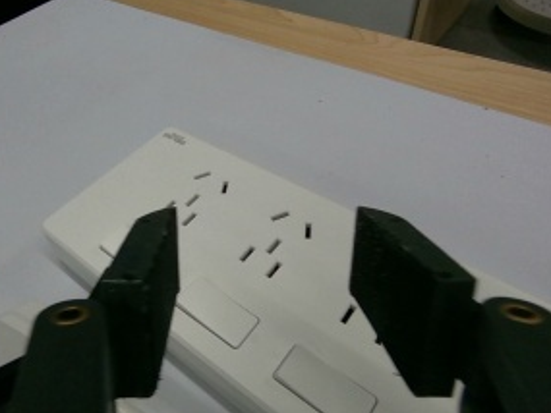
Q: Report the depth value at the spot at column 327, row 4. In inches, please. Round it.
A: 54 inches
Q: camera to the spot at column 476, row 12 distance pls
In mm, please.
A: 1631 millimeters
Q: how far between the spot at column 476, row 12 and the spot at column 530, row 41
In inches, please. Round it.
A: 10 inches
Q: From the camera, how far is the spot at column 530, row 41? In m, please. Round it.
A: 1.49 meters
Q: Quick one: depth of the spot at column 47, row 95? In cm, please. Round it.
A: 29 centimeters
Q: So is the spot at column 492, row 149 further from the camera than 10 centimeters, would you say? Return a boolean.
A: true
